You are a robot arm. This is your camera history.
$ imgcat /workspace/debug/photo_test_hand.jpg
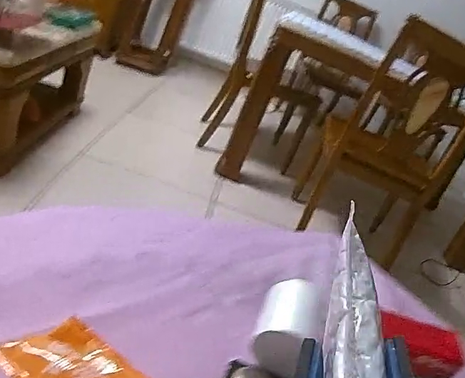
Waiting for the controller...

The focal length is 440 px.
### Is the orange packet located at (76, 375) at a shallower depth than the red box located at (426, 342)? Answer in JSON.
{"result": true}

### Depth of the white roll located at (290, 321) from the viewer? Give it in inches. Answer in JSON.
{"result_in": 9.7}

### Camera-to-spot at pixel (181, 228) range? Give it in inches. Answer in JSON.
{"result_in": 13.5}

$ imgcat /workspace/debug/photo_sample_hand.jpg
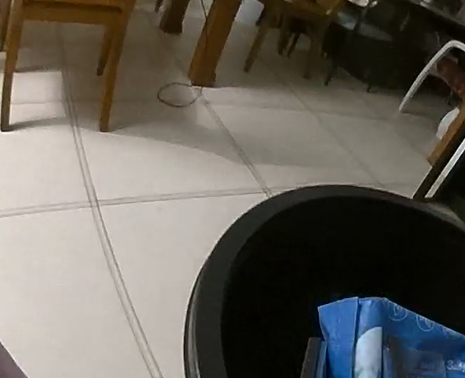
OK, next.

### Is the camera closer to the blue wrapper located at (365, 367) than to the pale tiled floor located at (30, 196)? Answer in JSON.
{"result": true}

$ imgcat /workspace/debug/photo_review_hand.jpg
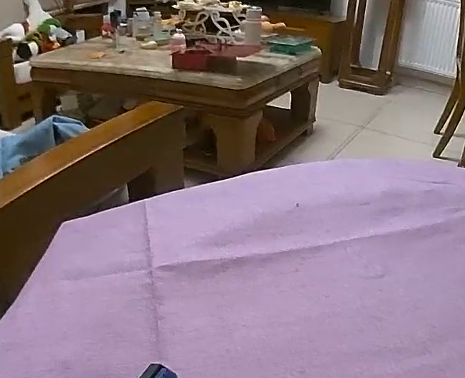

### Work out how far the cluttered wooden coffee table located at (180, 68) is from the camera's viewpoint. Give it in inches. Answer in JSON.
{"result_in": 69.0}

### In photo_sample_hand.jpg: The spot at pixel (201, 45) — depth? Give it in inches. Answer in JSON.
{"result_in": 82.8}

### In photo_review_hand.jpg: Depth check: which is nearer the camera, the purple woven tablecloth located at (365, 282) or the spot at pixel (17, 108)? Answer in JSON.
{"result": "purple woven tablecloth located at (365, 282)"}

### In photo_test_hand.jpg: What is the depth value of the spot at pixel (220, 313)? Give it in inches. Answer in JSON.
{"result_in": 11.1}

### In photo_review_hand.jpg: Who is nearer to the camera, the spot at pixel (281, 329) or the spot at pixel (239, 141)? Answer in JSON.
{"result": "spot at pixel (281, 329)"}

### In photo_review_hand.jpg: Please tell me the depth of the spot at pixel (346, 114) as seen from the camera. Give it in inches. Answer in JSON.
{"result_in": 105.0}

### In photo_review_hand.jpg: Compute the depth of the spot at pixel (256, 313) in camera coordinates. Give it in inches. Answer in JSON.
{"result_in": 8.9}

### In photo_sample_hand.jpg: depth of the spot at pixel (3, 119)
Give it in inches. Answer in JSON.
{"result_in": 57.4}

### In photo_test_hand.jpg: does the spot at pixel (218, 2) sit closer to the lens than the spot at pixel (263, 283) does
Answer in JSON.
{"result": false}

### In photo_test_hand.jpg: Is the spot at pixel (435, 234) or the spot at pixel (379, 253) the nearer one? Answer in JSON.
{"result": "spot at pixel (379, 253)"}

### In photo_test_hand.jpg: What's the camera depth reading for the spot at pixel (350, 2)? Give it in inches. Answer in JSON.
{"result_in": 120.9}

